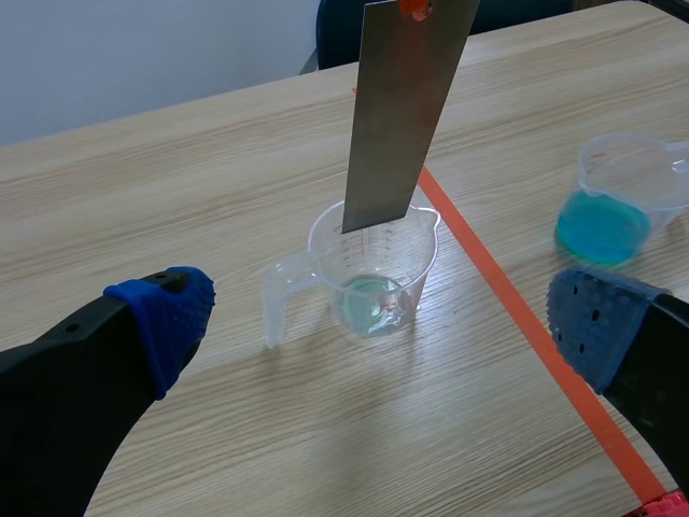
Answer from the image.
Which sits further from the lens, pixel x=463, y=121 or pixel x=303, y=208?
pixel x=463, y=121

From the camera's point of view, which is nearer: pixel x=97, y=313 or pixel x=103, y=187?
pixel x=97, y=313

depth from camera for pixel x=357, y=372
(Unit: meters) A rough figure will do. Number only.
0.34

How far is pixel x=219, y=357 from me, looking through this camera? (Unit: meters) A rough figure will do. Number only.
0.35

